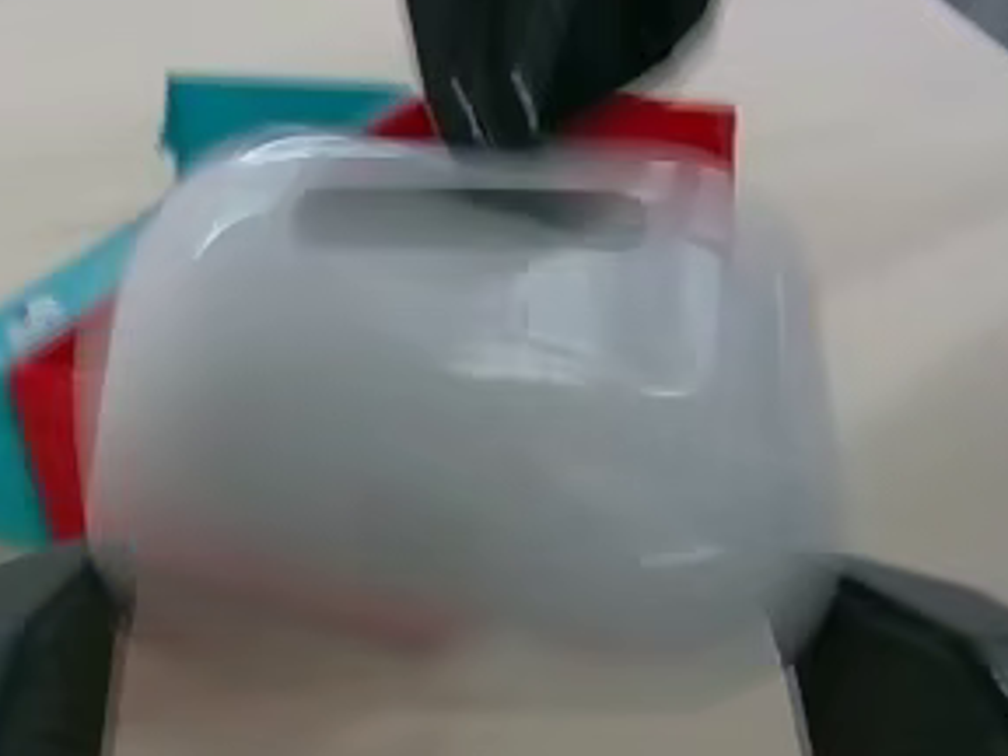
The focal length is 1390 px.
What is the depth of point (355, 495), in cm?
9.4
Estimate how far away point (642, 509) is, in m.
0.090
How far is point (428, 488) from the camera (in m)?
0.093
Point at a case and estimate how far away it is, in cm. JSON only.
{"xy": [463, 414], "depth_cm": 9.2}
